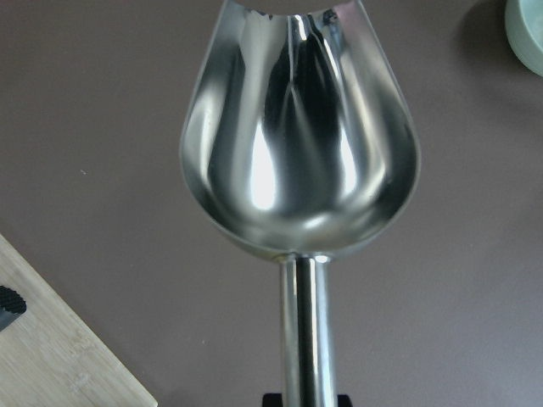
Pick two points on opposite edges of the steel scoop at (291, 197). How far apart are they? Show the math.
True size ≈ 8.1 cm
Edge pixels: (220, 229), (416, 143)
Size in pixels = √((416 - 220)² + (229 - 143)²) = 214 px
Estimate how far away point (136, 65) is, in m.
0.374
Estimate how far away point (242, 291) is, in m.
0.359
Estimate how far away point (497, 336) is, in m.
0.364
